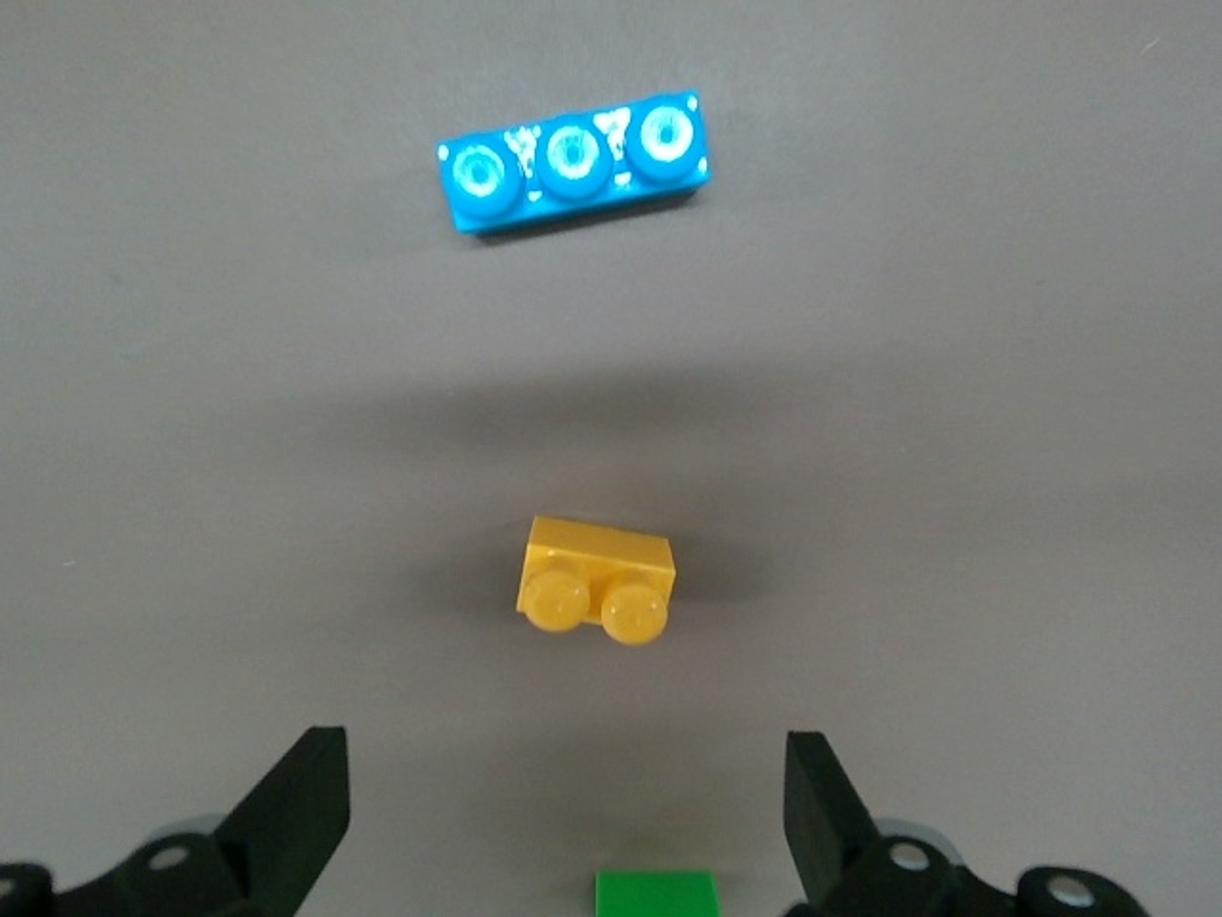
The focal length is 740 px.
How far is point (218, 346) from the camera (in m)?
0.308
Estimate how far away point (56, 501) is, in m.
0.323
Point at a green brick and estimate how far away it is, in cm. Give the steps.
Pixel: (646, 887)
Edge pixels: (596, 894), (715, 894)
Apparent size = 715 - 596 = 119 px
Physical size: about 6.2 cm
Distance from the camera = focal length * physical size / apparent size = 740 * 6.2 / 119 = 38.6 cm
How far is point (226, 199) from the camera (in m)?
0.292
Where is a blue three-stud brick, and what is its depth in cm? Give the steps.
Pixel: (575, 163)
Edge pixels: (445, 189), (705, 137)
Apparent size = sqrt((705 - 445)^2 + (189 - 137)^2) = 265 px
Physical size: about 9.1 cm
Distance from the camera = focal length * physical size / apparent size = 740 * 9.1 / 265 = 25.4 cm
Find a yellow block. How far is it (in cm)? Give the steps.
Pixel: (587, 574)
Edge pixels: (524, 569), (669, 594)
Apparent size = sqrt((669 - 524)^2 + (594 - 569)^2) = 147 px
Physical size: about 6.0 cm
Distance from the camera = focal length * physical size / apparent size = 740 * 6.0 / 147 = 30.2 cm
